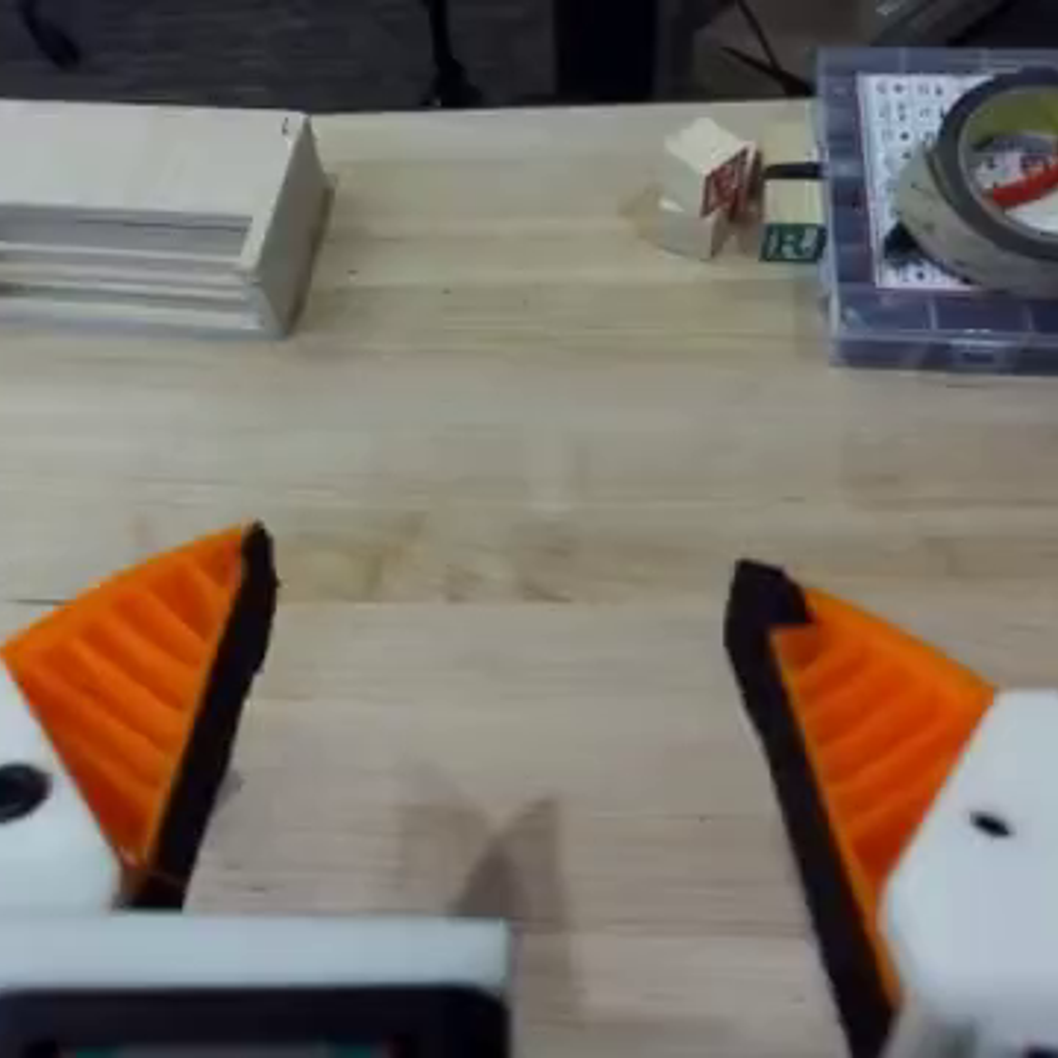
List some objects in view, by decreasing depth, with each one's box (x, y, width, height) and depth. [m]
1. small wooden block: [629, 188, 100, 74]; 0.552 m
2. small wooden block: [658, 118, 94, 97]; 0.515 m

